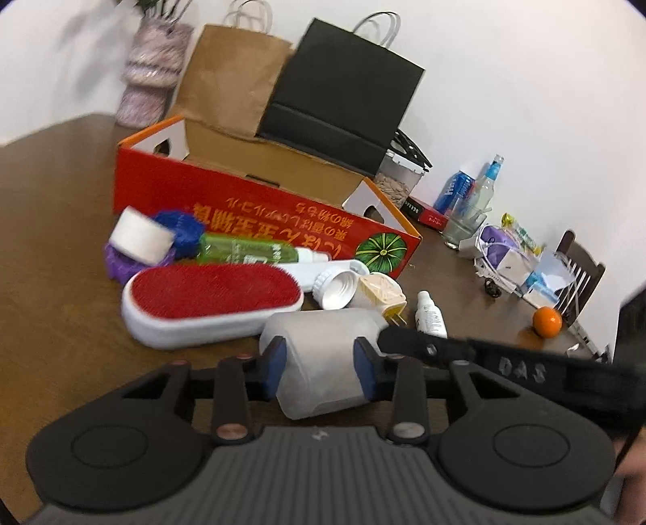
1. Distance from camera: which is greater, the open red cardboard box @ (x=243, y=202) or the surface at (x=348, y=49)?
The surface at (x=348, y=49).
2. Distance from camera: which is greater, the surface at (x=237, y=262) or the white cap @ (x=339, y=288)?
The white cap @ (x=339, y=288).
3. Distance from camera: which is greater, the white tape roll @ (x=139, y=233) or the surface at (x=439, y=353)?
The white tape roll @ (x=139, y=233).
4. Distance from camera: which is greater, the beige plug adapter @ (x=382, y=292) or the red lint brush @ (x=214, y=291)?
The beige plug adapter.
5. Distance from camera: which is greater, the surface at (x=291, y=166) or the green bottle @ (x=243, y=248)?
The surface at (x=291, y=166).
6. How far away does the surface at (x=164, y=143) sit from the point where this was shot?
13.0 in.
